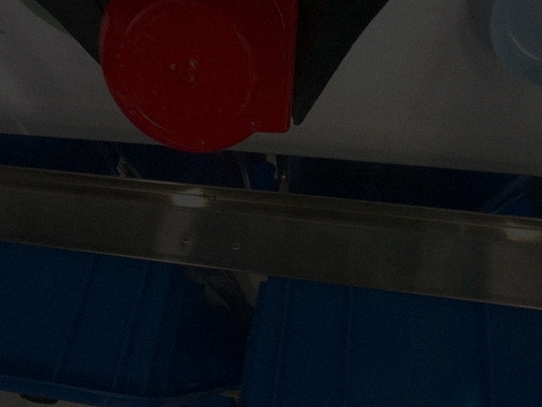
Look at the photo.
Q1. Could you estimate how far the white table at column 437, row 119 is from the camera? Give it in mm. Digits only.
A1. 440

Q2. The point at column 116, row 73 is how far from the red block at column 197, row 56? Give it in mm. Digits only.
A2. 15

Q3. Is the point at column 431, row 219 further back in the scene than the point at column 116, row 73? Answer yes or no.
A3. Yes.

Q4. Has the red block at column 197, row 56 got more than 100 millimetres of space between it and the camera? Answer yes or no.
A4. No.

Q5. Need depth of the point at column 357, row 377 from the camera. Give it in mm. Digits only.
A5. 373

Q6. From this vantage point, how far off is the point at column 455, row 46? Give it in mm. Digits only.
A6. 362

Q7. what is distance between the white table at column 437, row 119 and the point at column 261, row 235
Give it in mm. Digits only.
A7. 236

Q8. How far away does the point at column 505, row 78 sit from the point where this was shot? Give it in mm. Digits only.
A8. 382

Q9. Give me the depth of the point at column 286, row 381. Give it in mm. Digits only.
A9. 376

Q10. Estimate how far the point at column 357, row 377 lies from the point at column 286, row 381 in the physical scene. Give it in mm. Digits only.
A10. 68

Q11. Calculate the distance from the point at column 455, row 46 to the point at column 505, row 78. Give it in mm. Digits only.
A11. 65

